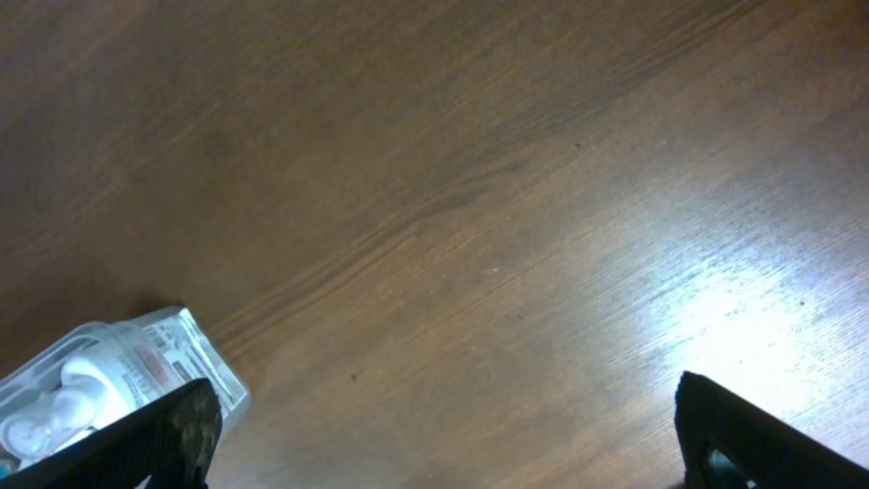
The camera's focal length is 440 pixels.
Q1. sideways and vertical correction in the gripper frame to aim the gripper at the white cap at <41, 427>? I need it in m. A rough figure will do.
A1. left by 0.25 metres, down by 0.15 metres

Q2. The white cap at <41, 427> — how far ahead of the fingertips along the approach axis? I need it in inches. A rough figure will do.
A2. roughly 5 inches

